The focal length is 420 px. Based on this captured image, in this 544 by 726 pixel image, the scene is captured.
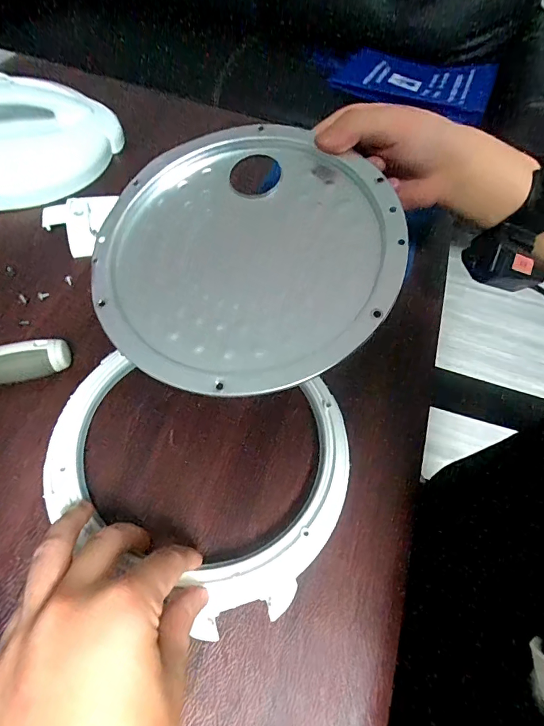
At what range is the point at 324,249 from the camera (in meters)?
0.249

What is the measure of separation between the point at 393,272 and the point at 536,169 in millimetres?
185

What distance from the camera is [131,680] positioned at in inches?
5.92

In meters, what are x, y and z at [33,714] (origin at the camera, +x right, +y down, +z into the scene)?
(-0.081, 0.119, 0.142)

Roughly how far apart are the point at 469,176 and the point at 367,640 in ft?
1.035

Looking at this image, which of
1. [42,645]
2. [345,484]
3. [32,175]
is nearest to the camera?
[42,645]

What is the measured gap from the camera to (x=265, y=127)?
0.913 ft

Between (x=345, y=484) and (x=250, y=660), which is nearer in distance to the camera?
(x=250, y=660)

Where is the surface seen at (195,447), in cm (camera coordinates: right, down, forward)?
(-5.5, 6.1, 29.9)

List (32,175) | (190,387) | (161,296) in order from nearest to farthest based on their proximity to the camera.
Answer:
(190,387)
(161,296)
(32,175)

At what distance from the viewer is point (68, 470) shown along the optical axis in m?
0.266

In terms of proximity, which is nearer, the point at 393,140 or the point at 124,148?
the point at 393,140

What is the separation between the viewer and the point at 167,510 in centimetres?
27.1

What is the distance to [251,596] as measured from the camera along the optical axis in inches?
9.77

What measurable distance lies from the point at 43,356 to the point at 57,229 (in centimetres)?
15.1

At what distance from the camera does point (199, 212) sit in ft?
0.885

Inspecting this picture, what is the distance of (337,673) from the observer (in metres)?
0.233

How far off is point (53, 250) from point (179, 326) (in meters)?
0.214

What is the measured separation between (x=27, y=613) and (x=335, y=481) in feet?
0.623

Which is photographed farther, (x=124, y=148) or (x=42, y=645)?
(x=124, y=148)

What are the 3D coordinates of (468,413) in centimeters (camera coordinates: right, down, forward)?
(22.5, 5.8, 48.0)

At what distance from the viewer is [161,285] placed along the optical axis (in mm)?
251
